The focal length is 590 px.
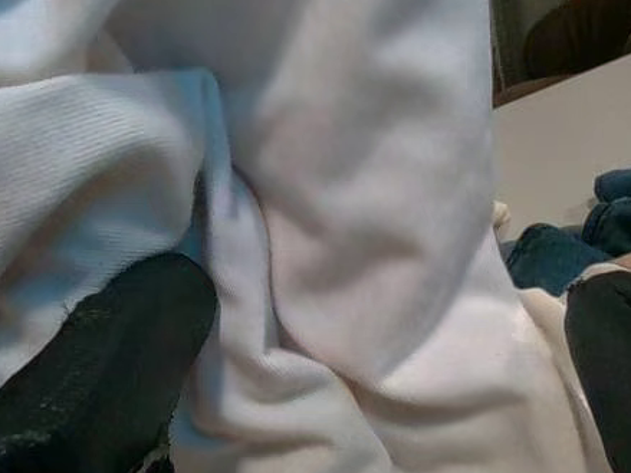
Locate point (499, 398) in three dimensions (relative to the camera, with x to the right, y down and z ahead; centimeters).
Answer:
(3.7, 3.3, 11.5)

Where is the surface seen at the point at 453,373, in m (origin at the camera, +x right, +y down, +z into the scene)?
(0.027, 0.027, 0.113)

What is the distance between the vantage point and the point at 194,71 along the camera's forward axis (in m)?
0.094

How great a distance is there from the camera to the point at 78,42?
0.076m

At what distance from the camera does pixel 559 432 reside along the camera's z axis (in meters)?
0.121

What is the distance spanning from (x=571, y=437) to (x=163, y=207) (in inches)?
3.80

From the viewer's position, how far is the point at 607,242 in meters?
0.292

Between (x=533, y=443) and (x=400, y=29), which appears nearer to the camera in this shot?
(x=400, y=29)

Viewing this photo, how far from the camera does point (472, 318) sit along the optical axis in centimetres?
11.5

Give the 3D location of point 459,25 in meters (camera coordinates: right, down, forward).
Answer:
(0.023, -0.034, 0.094)

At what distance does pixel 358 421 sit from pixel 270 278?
3.3 centimetres

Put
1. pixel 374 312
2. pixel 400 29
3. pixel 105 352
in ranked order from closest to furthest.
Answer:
pixel 105 352 < pixel 400 29 < pixel 374 312

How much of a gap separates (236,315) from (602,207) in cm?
26.5

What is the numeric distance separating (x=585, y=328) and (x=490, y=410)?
3.0 cm

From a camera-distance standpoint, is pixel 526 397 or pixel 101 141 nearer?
pixel 101 141

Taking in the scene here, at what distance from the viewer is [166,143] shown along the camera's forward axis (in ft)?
0.278

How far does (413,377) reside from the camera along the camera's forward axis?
11.3 cm

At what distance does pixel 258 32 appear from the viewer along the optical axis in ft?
0.307

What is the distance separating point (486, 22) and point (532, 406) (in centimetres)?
7.6

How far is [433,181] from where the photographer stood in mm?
102

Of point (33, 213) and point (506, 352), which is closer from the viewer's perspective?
point (33, 213)

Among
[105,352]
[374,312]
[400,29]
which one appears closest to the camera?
[105,352]

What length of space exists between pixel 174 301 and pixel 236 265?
0.019 metres
